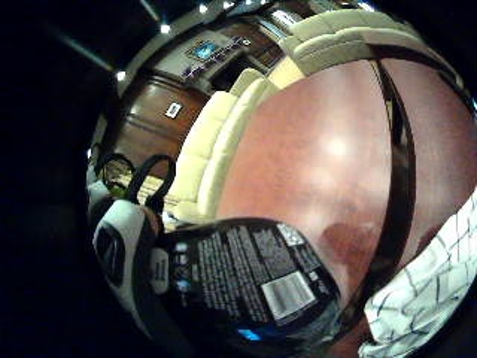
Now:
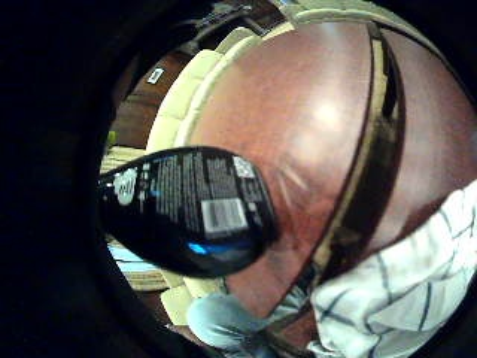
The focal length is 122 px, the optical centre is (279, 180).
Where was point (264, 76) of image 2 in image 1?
[302, 144]
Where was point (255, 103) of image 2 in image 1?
[301, 172]
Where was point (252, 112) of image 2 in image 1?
[300, 181]
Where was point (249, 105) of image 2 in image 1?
[295, 172]
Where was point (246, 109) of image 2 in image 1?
[293, 176]
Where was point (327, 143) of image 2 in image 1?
[362, 211]
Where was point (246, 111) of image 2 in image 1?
[293, 178]
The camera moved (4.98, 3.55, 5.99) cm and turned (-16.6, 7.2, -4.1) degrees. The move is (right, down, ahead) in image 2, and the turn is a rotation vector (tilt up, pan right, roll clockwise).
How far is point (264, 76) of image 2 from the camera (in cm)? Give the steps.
Same point in image 1: (302, 144)
Lens distortion: too large to triangulate
Depth by eye: about 15.4 cm
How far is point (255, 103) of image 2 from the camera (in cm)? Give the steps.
Same point in image 1: (301, 172)
Lens distortion: too large to triangulate
Depth by eye: about 15.1 cm
